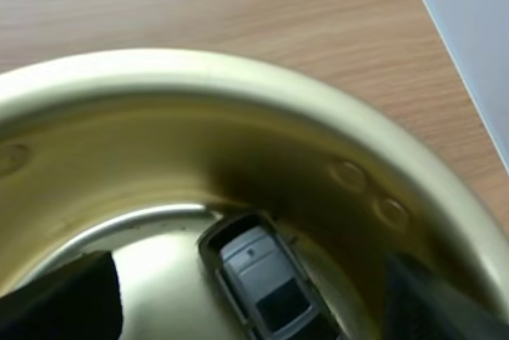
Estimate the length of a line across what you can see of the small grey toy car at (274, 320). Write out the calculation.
Physical span ≈ 2.3 cm
Endpoints: (248, 336), (318, 294)
Span in the image = √((318 − 248)² + (336 − 294)²) = 82 px
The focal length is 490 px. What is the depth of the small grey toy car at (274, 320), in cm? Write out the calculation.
Depth = focal length × physical span / span in the image = 490 × 2.3 / 82 = 13.7 cm
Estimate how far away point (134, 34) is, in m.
0.184
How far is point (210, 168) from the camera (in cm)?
14.3
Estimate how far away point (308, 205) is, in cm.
14.4
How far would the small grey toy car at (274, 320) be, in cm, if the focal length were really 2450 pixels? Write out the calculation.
Depth = focal length × physical span / span in the image = 2450 × 2.3 / 82 = 68.7 cm
